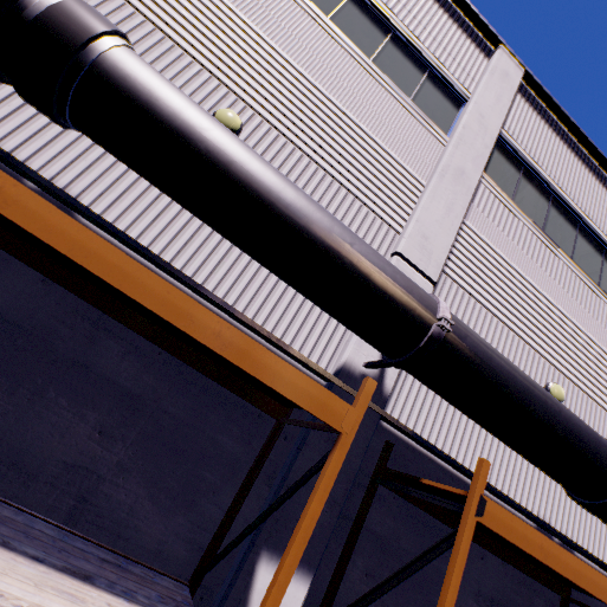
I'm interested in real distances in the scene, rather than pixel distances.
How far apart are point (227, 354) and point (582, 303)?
9203mm

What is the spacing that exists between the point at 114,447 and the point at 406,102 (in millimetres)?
7923

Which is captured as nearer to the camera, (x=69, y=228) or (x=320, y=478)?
(x=69, y=228)

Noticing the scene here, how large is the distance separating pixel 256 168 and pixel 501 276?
5997 millimetres

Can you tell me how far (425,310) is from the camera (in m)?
4.67

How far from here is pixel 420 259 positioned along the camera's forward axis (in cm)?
665

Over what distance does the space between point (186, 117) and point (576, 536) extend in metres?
9.60

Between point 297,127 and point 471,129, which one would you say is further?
point 471,129

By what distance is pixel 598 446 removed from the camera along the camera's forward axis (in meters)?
5.47

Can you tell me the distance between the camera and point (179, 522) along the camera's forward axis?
463cm

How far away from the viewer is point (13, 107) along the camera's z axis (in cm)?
481

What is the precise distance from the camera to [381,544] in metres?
5.53

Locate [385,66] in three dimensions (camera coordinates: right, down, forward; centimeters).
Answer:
(177, -509, 781)

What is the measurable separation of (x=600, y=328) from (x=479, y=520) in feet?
24.5

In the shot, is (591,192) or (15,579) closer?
(15,579)

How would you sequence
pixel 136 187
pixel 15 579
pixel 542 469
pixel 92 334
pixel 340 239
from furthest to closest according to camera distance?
pixel 542 469
pixel 136 187
pixel 92 334
pixel 340 239
pixel 15 579

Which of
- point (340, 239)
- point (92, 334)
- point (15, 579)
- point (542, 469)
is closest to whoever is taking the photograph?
point (15, 579)

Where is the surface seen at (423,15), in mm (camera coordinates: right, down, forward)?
(2854, -6833, 8513)

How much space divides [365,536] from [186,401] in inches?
125

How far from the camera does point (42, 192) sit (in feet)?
15.6

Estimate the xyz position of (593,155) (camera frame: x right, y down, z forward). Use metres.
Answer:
(8.51, -4.34, 10.32)

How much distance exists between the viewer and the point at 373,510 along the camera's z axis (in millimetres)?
5583

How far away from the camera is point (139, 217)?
5.12 m
